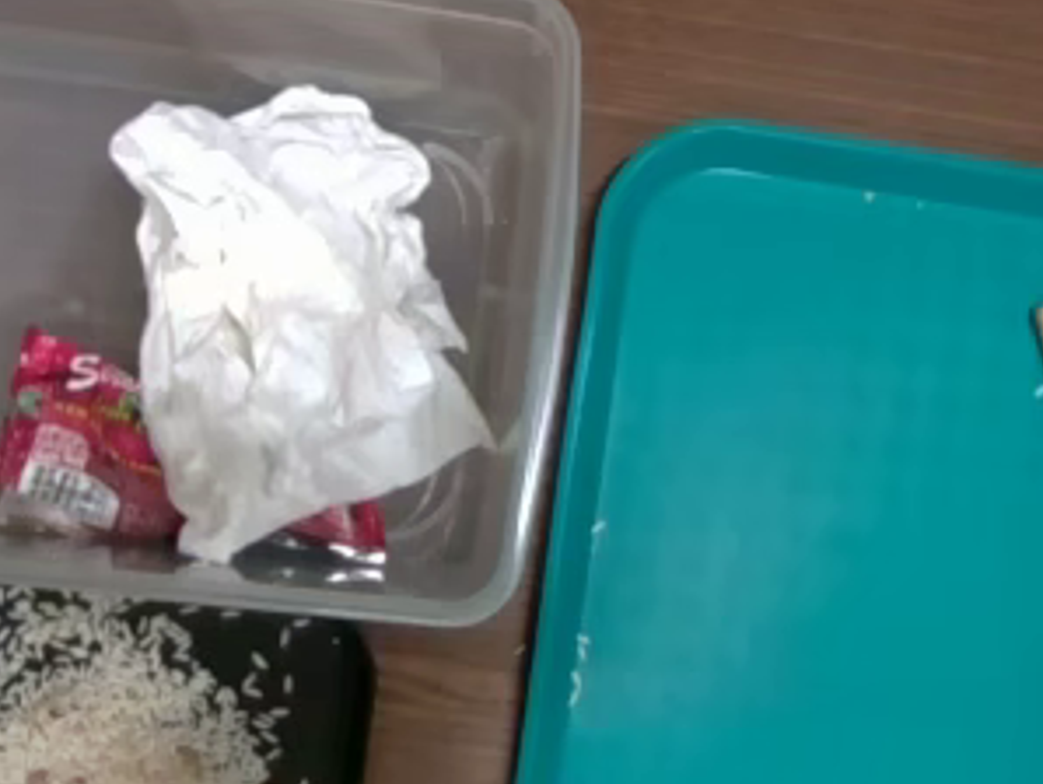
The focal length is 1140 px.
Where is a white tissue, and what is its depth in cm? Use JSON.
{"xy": [309, 407], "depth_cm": 37.5}
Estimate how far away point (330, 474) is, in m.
0.382
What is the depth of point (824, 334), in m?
0.429
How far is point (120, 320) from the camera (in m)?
0.408
